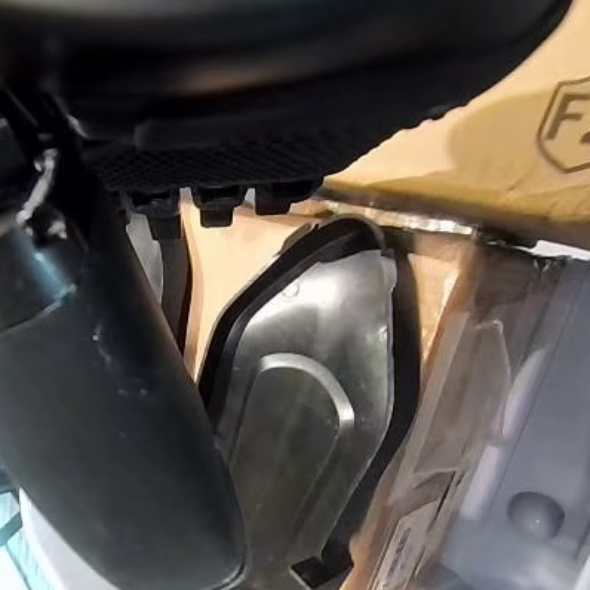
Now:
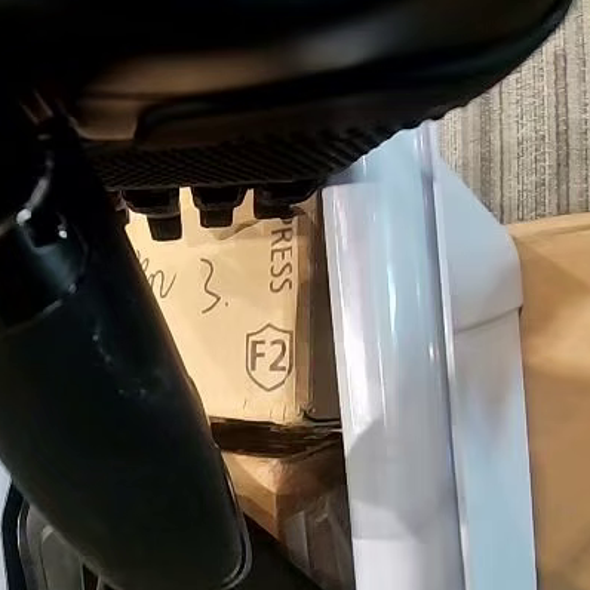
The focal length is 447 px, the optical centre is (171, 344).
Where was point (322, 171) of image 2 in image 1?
on the gripper
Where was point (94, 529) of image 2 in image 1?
on the gripper
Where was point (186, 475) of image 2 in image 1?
on the gripper
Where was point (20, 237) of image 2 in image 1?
on the gripper
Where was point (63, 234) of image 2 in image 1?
on the gripper
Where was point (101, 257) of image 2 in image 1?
on the gripper
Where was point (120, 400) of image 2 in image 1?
on the gripper
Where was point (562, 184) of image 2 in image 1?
out of view
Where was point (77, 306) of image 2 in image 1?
on the gripper
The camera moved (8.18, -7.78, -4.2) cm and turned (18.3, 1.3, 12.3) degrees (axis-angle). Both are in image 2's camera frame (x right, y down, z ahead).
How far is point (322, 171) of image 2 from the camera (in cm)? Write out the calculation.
In image 1: it moves with the camera, so can't triangulate
Estimated depth ≈ 7.9 cm
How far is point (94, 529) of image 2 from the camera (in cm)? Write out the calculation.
In image 1: it moves with the camera, so can't triangulate
Estimated depth ≈ 8.0 cm
